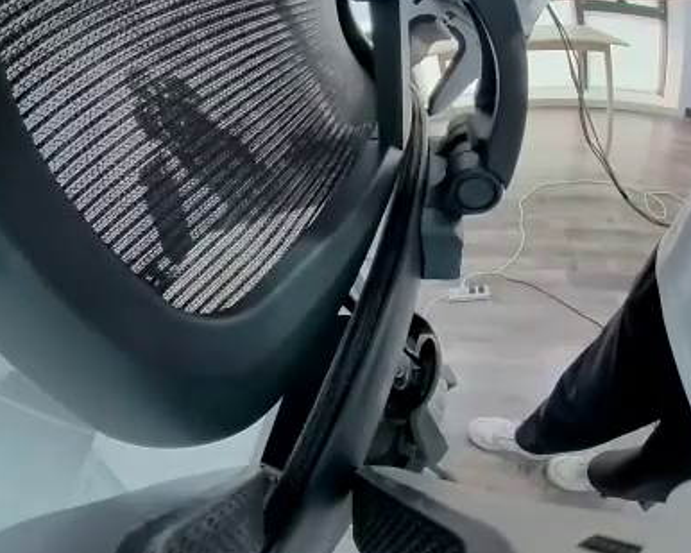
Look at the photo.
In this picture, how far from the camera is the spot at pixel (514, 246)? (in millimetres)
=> 1339 millimetres
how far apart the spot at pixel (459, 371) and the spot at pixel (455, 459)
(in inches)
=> 13.9 inches
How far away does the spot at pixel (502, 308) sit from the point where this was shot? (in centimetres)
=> 114.7 centimetres
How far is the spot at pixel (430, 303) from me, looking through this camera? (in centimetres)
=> 132.6 centimetres
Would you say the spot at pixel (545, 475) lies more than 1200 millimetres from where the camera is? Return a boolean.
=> false
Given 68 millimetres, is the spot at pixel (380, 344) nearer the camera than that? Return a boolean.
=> false
